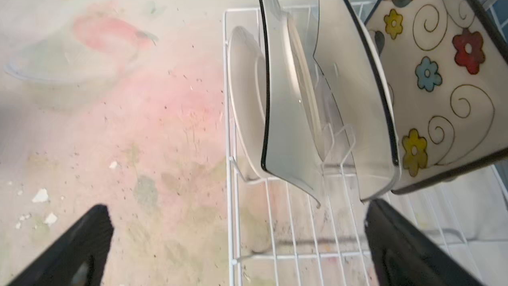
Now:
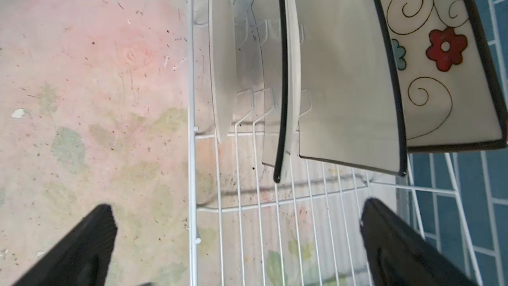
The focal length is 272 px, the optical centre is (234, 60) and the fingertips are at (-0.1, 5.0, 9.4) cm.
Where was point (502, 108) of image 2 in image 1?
out of view
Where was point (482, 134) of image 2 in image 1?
out of view
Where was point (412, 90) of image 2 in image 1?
[454, 103]
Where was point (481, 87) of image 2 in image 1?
out of view
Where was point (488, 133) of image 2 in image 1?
out of view
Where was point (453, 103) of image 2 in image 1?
[494, 104]
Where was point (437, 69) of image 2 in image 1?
[469, 73]
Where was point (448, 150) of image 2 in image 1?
[501, 157]
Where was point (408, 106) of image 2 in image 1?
[454, 120]
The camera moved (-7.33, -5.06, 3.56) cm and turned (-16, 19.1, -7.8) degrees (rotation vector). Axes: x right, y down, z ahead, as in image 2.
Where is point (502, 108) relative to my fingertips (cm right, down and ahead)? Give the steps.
Match in image 1: out of view, so can't triangulate
Depth by eye ≈ 21.0 cm
Right of the camera ≈ 20.7 cm
Down from the camera ≈ 3.4 cm
From the fingertips = (right, down, depth) − fingertips = (20.7, 3.4, 21.0) − (-0.1, 5.0, 9.4) = (20.8, -1.6, 11.6) cm
Between the fingers? no
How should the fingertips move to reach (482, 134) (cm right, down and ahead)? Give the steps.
Match in image 1: out of view, so can't triangulate
Depth by eye ≈ 22.0 cm
Right of the camera ≈ 20.0 cm
Down from the camera ≈ 5.6 cm
From the fingertips = (right, down, depth) − fingertips = (20.0, 5.6, 22.0) − (-0.1, 5.0, 9.4) = (20.1, 0.6, 12.6) cm
Between the fingers? no
